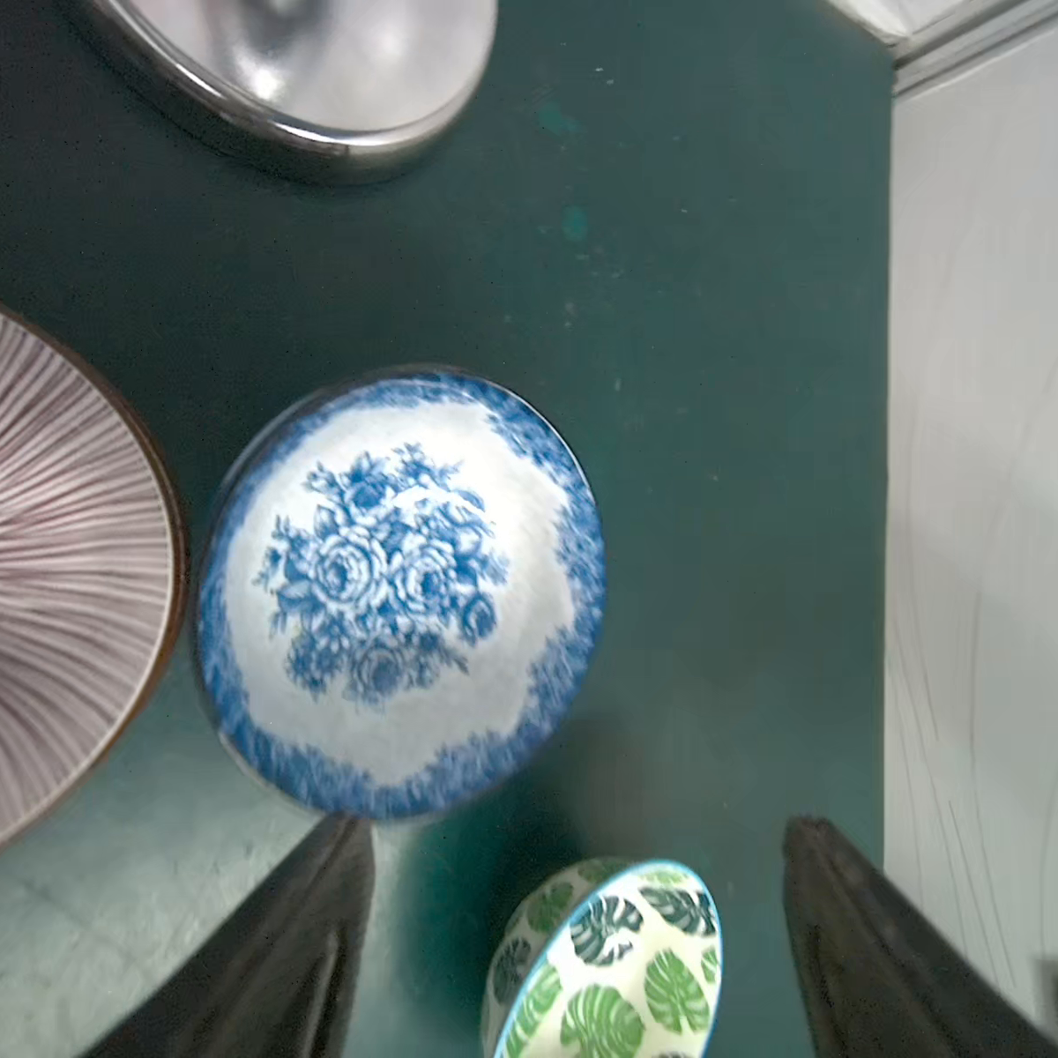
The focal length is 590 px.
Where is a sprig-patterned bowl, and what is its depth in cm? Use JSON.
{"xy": [608, 957], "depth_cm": 24.7}
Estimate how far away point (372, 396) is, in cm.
16.0
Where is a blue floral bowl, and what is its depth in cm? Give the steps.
Location: (403, 575)
Edge pixels: (204, 563), (601, 622)
Size in the image = sqrt((601 - 204)**2 + (622 - 563)**2) = 401 px
Real size ~ 11.8 cm
Depth = focal length * real size / size in the image = 590 * 11.8 / 401 = 17.4 cm
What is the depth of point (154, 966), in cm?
18.6
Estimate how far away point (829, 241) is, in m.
0.37
